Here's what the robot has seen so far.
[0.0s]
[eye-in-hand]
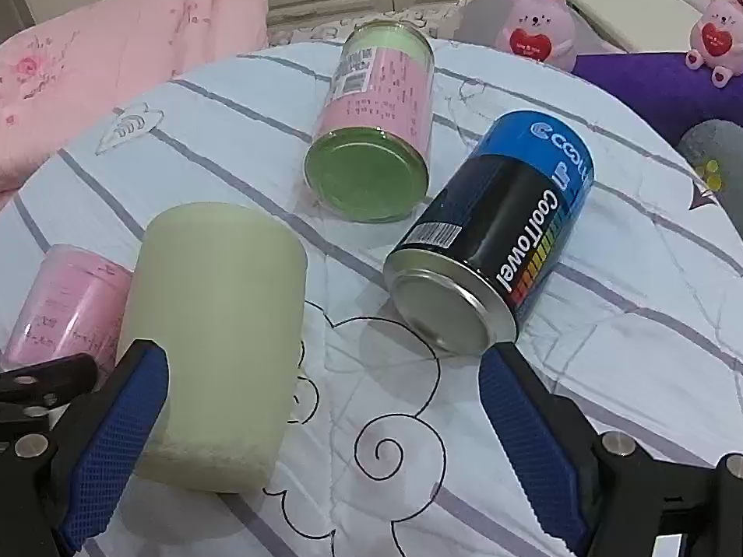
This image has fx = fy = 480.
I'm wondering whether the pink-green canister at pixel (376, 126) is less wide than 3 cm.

no

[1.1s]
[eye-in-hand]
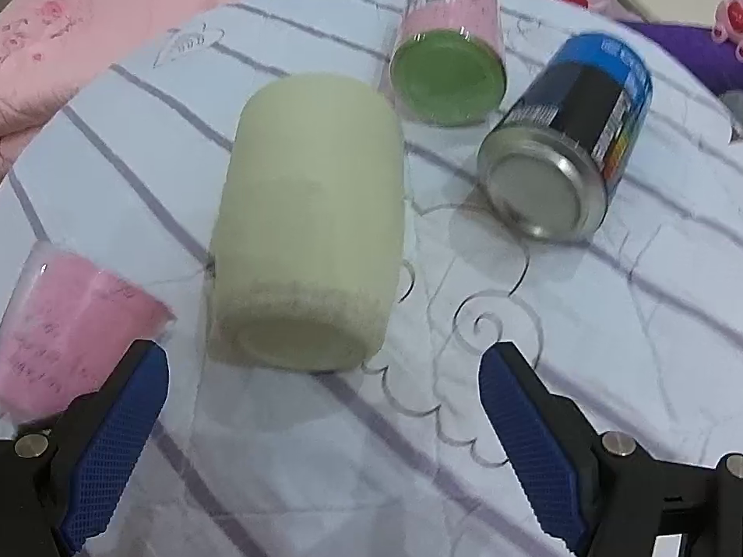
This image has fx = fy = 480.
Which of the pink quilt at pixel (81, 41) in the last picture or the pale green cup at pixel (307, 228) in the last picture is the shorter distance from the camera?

the pale green cup

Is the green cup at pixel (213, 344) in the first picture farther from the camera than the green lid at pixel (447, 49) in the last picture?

no

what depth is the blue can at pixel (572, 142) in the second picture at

17.2 cm

